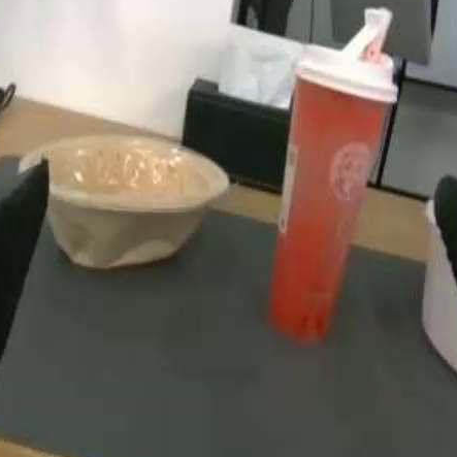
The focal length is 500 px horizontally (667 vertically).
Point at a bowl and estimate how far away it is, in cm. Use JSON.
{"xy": [104, 219], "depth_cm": 44.1}
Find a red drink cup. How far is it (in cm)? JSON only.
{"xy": [345, 95], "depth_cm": 38.9}
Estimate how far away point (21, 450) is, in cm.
30.5
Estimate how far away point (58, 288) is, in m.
0.445
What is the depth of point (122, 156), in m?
0.565
